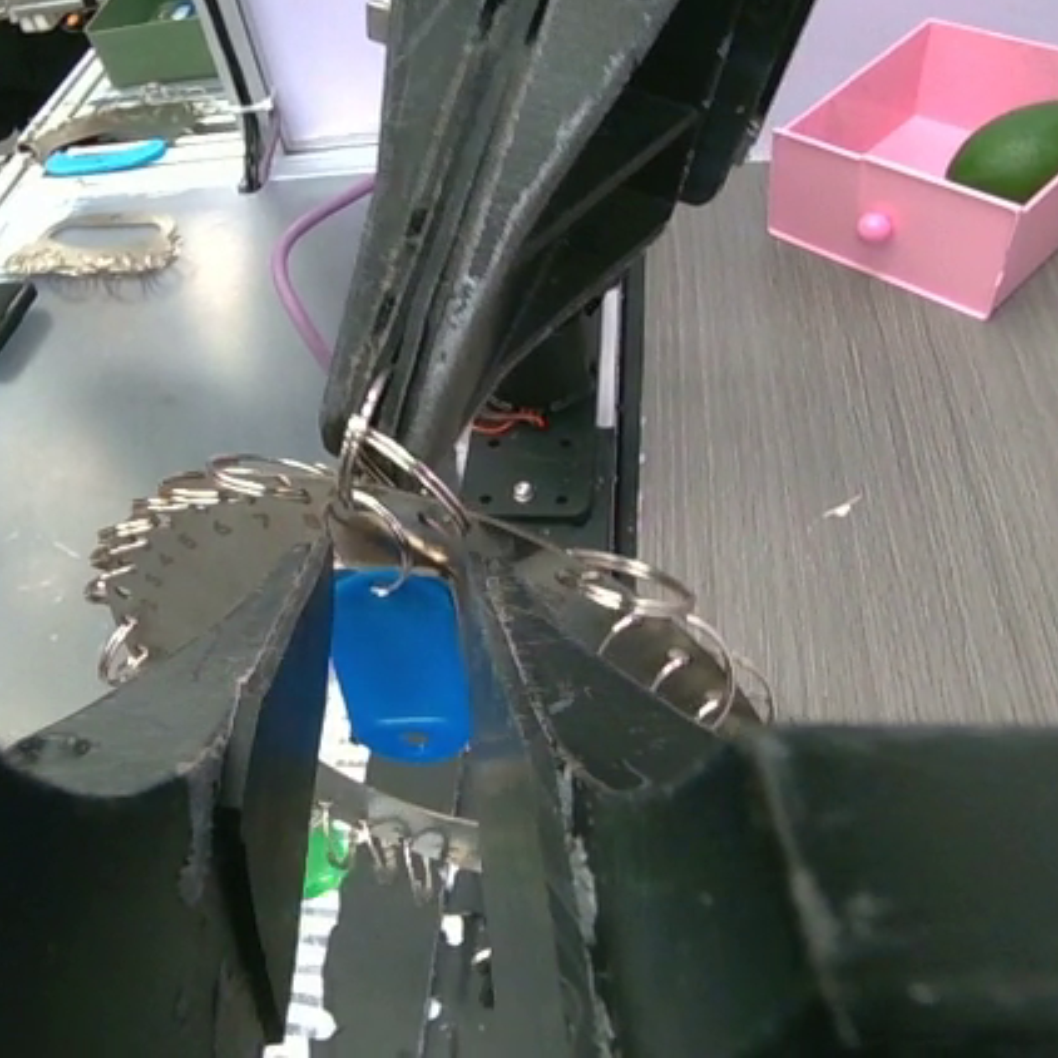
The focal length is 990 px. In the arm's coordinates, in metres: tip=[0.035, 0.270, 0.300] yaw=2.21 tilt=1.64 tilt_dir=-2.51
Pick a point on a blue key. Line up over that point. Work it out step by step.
Blue key: pixel (394, 643)
Going straight down, the gripper lands at: (399, 589)
Gap right in the image ~ -0.003 m
Gap up in the image ~ -0.001 m
Image right, in the arm's axes = (cos(yaw), sin(yaw)) = (cos(2.21), sin(2.21)) = (-0.597, 0.803)
Image up, in the arm's axes = (-sin(yaw), cos(yaw)) = (-0.803, -0.597)
Move = gap right * image right + gap up * image up = -0.003 * (-0.597, 0.803) + (-0.001) * (-0.803, -0.597) = (0.003, -0.002) m
Goal = tip + move = (0.035, 0.270) + (0.003, -0.002) = (0.038, 0.268) m
Distance to move = sqrt(0.003**2 + (-0.002)**2) = 0.004 m
Lined up before the move (within 0.02 m)? 0.004 < 0.02, so yes
